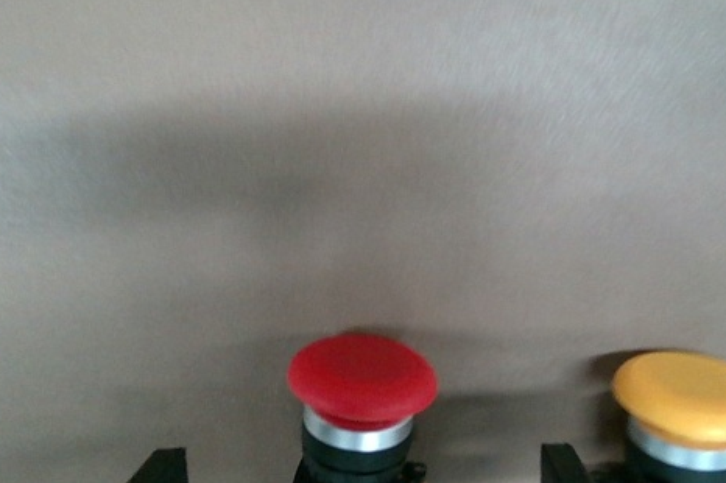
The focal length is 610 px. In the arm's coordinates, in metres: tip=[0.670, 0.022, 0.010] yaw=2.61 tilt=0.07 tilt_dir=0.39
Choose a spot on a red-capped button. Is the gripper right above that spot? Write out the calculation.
Red-capped button: pixel (362, 401)
Where the gripper would land: (364, 457)
Offset right in the picture ~ 0.001 m
Offset up in the picture ~ 0.020 m
Picture right, in the arm's axes = (cos(yaw), sin(yaw)) = (cos(2.61), sin(2.61)) = (-0.862, 0.507)
Picture up, in the arm's axes = (-sin(yaw), cos(yaw)) = (-0.507, -0.862)
Move = offset right * picture right + offset up * picture up = 0.001 * (-0.862, 0.507) + 0.020 * (-0.507, -0.862) = (-0.011, -0.017) m
Goal = tip + move = (0.670, 0.022) + (-0.011, -0.017) = (0.659, 0.005) m
Length of the move = sqrt((-0.011)**2 + (-0.017)**2) = 0.02025 m
Lined up (within 0.02 m)? 0.02025 >= 0.02, so no
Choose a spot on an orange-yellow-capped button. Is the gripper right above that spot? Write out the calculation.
Orange-yellow-capped button: pixel (697, 407)
Where the gripper would land: (364, 457)
Offset right in the picture ~ 0.086 m
Offset up in the picture ~ 0.017 m
Picture right, in the arm's axes = (cos(yaw), sin(yaw)) = (cos(2.61), sin(2.61)) = (-0.862, 0.507)
Picture up, in the arm's axes = (-sin(yaw), cos(yaw)) = (-0.507, -0.862)
Move = offset right * picture right + offset up * picture up = 0.086 * (-0.862, 0.507) + 0.017 * (-0.507, -0.862) = (-0.083, 0.029) m
Goal = tip + move = (0.670, 0.022) + (-0.083, 0.029) = (0.587, 0.051) m
Length of the move = sqrt((-0.083)**2 + 0.029**2) = 0.088 m
Lined up (within 0.02 m)? 0.088 >= 0.02, so no
